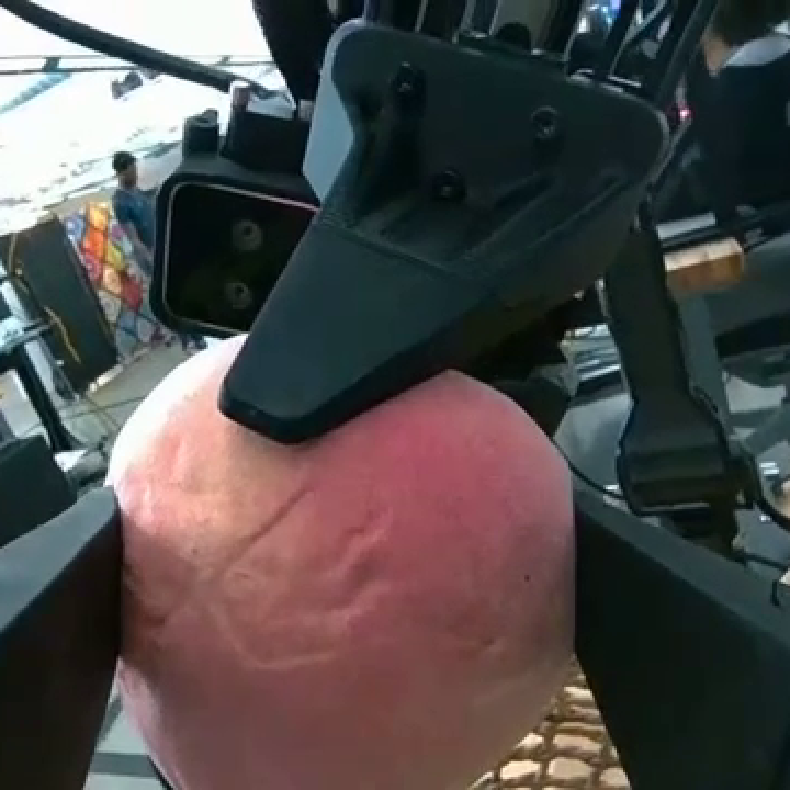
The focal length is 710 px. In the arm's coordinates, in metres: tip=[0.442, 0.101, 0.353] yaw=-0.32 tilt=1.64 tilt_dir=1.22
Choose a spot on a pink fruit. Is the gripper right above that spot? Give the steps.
Pink fruit: pixel (341, 573)
Spot straight below the gripper: (357, 525)
Offset right in the image ~ -0.001 m
Offset up in the image ~ -0.025 m
Image right, in the arm's axes = (cos(yaw), sin(yaw)) = (cos(-0.32), sin(-0.32)) = (0.949, -0.315)
Image up, in the arm's axes = (-sin(yaw), cos(yaw)) = (0.315, 0.949)
Move = offset right * image right + offset up * image up = -0.001 * (0.949, -0.315) + (-0.025) * (0.315, 0.949) = (-0.009, -0.023) m
Target = tip + move = (0.442, 0.101) + (-0.009, -0.023) = (0.433, 0.078) m
Length of the move = sqrt((-0.009)**2 + (-0.023)**2) = 0.025 m
Lined up (within 0.02 m)? 0.025 >= 0.02, so no
